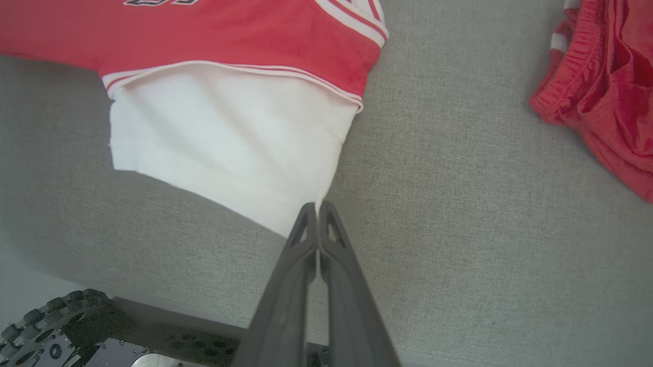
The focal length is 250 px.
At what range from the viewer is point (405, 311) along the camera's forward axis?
0.640 feet

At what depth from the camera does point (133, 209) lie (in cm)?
20.6

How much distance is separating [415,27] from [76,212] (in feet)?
1.095

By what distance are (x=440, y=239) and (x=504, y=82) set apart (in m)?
0.142

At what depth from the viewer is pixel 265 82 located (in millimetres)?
176

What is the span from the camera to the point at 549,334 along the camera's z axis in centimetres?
18.9

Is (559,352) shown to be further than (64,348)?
No

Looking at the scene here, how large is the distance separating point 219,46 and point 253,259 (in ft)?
0.528

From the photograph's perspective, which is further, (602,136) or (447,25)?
(447,25)

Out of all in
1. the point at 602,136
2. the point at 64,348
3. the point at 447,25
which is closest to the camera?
the point at 602,136

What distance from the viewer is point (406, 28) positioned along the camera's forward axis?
0.211 metres

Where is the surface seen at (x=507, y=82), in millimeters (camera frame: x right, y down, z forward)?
(151, -100, 204)

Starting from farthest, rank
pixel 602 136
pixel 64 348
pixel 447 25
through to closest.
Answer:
pixel 64 348 > pixel 447 25 > pixel 602 136

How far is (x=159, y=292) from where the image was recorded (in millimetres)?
214

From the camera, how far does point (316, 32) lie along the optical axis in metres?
0.186

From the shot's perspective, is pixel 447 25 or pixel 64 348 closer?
pixel 447 25

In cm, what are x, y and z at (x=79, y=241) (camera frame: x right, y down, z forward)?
(-21.8, 3.5, 21.4)

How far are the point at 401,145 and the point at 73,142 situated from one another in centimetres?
28.1

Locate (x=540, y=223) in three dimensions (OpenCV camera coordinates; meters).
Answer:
(0.168, 0.016, 0.192)

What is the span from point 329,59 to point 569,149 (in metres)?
0.206

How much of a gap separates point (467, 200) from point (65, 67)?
0.369 m

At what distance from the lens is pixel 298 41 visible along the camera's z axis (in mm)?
183

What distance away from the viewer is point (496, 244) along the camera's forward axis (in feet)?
0.632
